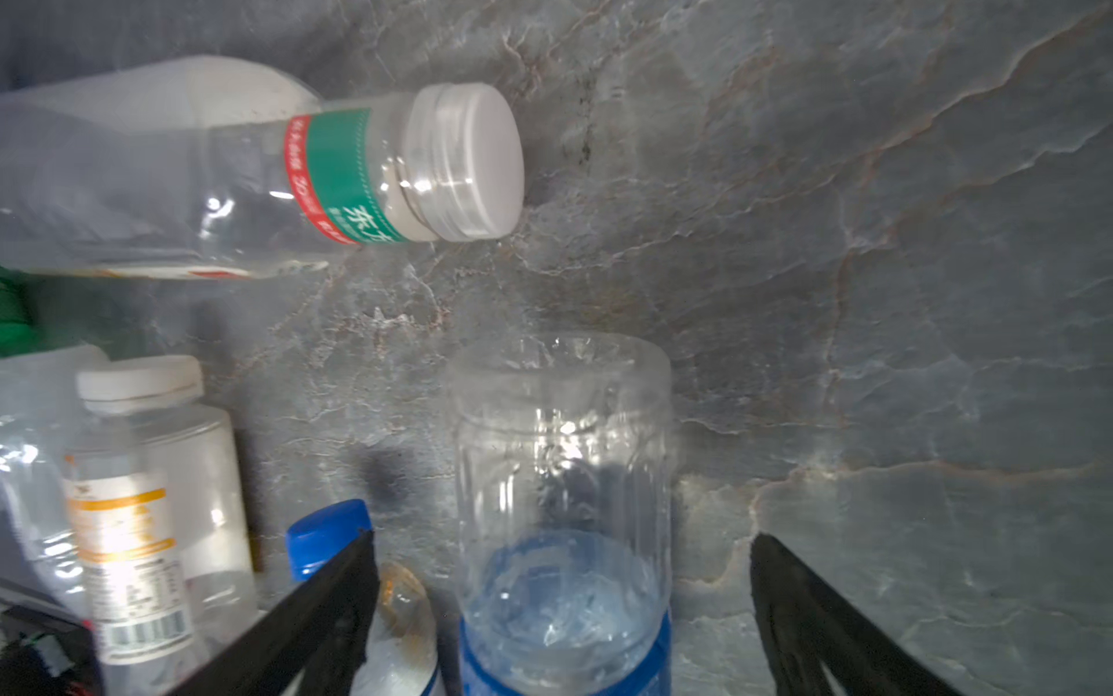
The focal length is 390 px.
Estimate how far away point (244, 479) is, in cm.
21.9
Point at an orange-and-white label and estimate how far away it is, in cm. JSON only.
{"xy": [133, 576], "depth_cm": 18.1}
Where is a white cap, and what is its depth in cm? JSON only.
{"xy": [461, 148], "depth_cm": 10.4}
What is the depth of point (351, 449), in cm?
18.7
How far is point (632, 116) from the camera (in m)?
0.12
